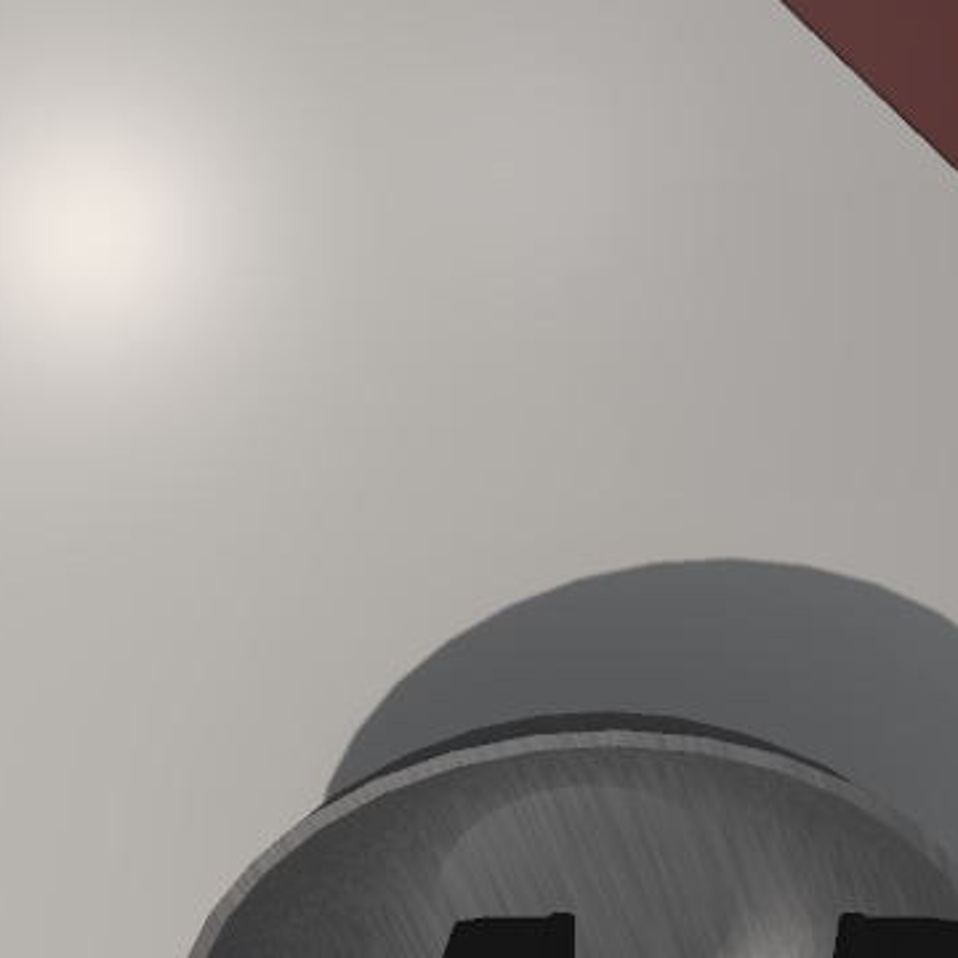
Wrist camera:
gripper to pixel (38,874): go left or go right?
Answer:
left
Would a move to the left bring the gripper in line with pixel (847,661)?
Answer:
no
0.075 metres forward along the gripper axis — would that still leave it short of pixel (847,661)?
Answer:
yes
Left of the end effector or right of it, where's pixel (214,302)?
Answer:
left
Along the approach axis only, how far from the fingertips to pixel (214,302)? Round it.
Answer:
roughly 13 centimetres
